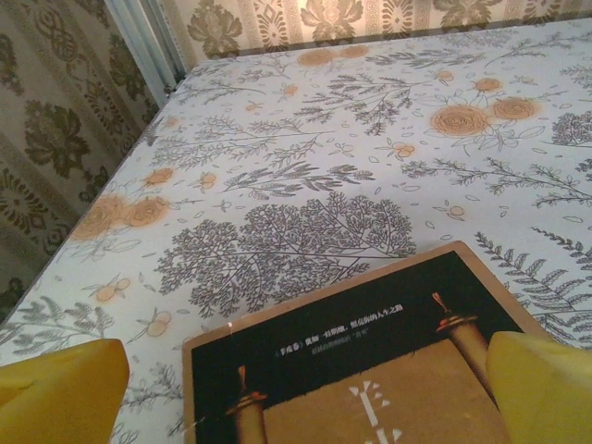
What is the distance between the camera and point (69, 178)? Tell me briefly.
I'd say 341 millimetres.

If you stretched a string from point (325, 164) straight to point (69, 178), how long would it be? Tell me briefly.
Straight line: 251 millimetres.

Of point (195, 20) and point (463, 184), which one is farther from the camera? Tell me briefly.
Point (195, 20), I'd say.

